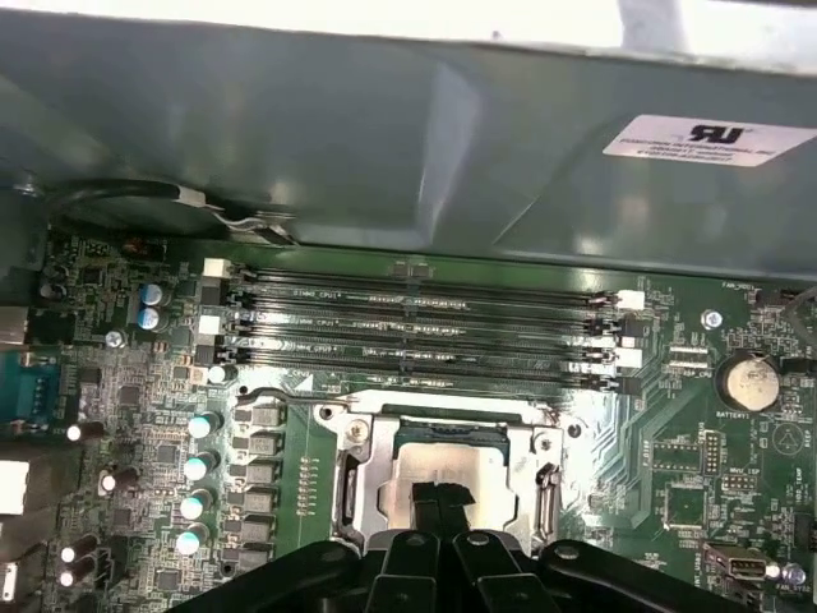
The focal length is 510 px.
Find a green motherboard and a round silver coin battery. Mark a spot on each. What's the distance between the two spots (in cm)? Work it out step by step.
Green motherboard: pixel (689, 434), depth ≈ 19.3 cm
Round silver coin battery: pixel (747, 379), depth ≈ 18.9 cm
Difference across the image ≈ 2.9 cm
Depth difference = 19.3 − 18.9 = 0.4 cm
Straight-line distance = √(difference across the image² + depth difference²) = √(2.9² + 0.4²) = 2.9 cm
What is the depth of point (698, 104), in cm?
7.5
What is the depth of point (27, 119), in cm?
10.4
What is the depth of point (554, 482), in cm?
18.6
